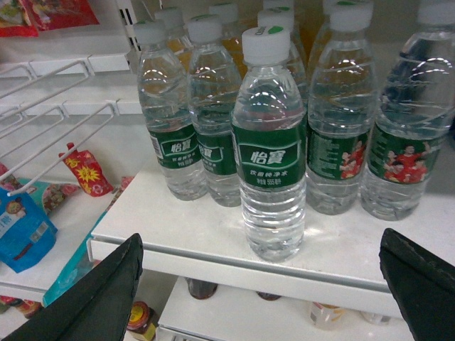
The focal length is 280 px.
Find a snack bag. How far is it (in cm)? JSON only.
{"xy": [15, 19], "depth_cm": 52.6}
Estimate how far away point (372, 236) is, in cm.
32.0
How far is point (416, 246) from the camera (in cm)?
8.7
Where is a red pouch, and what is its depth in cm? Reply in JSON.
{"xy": [82, 163], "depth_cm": 75.2}
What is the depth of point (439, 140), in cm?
26.0
